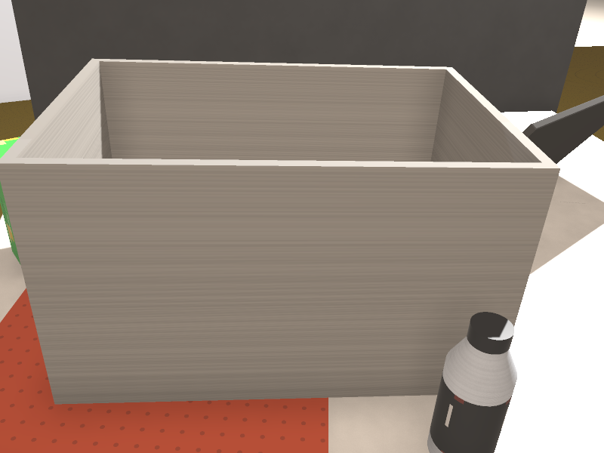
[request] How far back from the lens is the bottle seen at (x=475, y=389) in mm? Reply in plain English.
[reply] 403 millimeters.
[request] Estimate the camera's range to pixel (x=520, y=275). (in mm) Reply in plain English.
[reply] Roughly 453 millimeters.
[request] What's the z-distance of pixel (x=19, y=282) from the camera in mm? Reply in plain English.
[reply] 633 millimeters or so.
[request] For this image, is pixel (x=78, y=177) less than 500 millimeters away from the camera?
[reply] yes
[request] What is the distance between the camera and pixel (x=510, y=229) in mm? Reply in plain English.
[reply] The camera is 431 millimeters from pixel (x=510, y=229).
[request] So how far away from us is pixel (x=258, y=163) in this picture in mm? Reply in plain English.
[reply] Its depth is about 393 millimeters.
